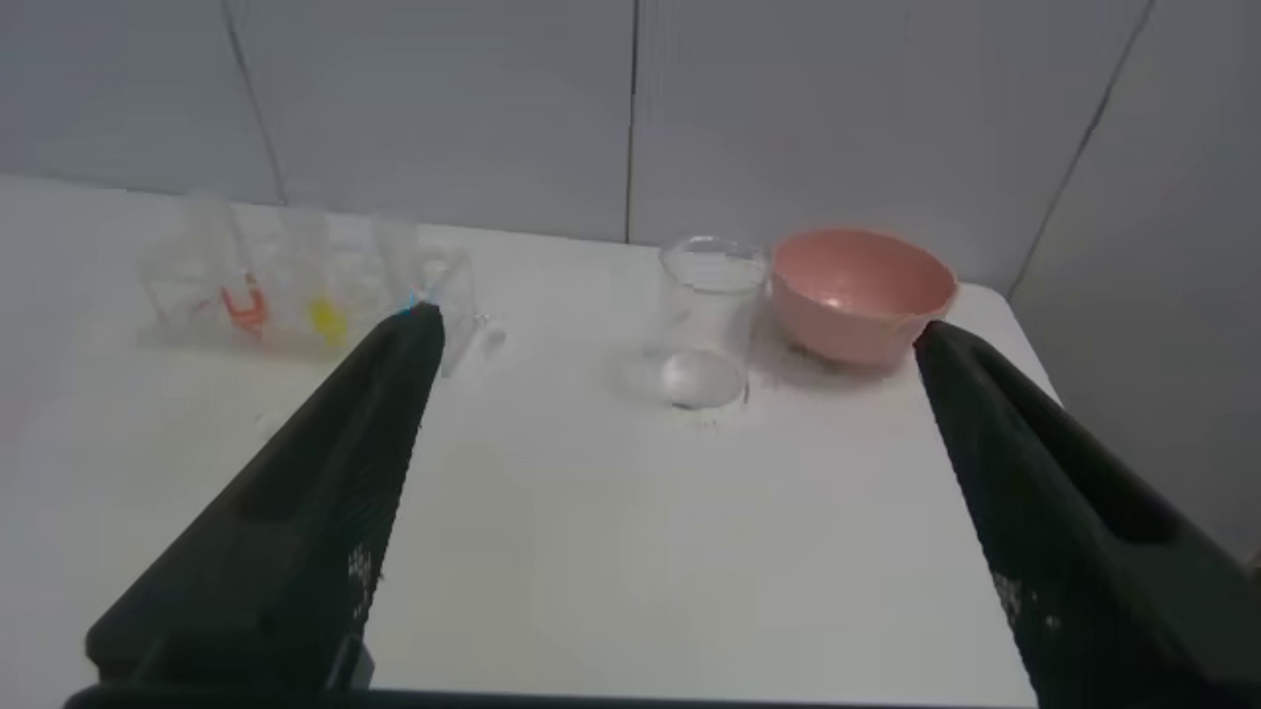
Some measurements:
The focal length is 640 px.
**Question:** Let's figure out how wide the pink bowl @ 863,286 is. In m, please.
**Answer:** 0.15 m

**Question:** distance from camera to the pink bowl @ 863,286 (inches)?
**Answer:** 22 in

